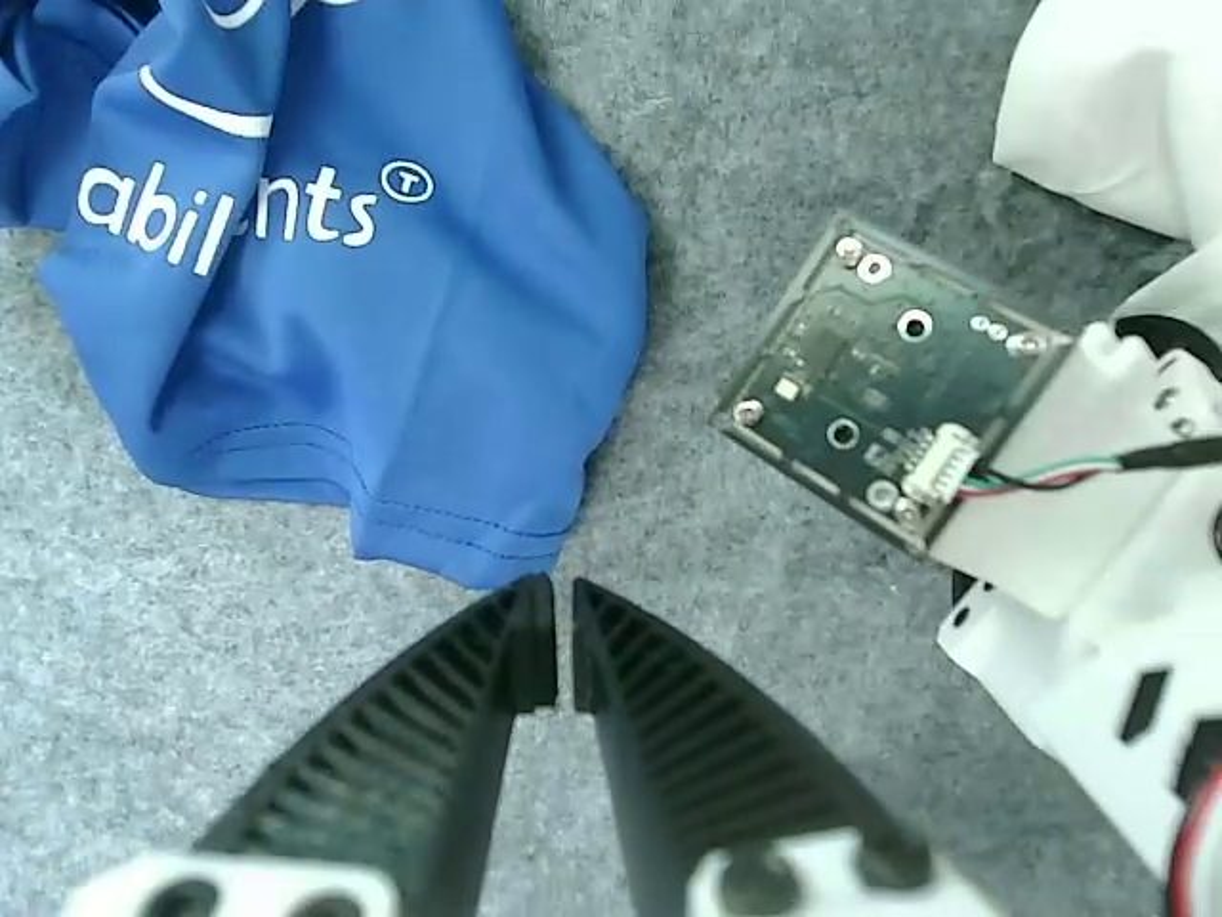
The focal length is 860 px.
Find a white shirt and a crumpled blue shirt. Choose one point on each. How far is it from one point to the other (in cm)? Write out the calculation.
White shirt: at (1127, 94), depth: about 18.4 cm
Crumpled blue shirt: at (365, 287), depth: about 19.6 cm
Offset across the image: about 17.0 cm
Depth offset = 19.6 - 18.4 = 1.2 cm
Distance = sqrt(offset across the image^2 + depth offset^2) = sqrt(17.0^2 + 1.2^2) = 17.0 cm
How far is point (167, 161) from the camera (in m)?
0.189
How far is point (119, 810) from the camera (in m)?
0.269
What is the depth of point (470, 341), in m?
0.197
